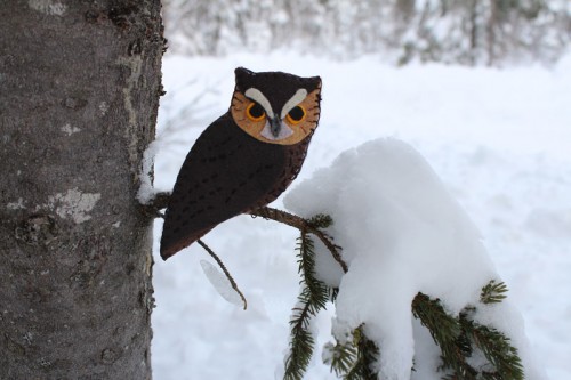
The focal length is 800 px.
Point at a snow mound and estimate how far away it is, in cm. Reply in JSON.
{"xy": [399, 250], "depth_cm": 46.6}
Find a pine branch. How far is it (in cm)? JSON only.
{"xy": [305, 310], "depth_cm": 50.5}
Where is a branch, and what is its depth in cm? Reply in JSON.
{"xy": [266, 215], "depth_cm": 49.8}
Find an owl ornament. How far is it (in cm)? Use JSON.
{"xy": [243, 154], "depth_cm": 47.4}
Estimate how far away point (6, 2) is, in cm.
42.8
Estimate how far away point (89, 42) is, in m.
0.44
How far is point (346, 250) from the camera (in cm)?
49.1
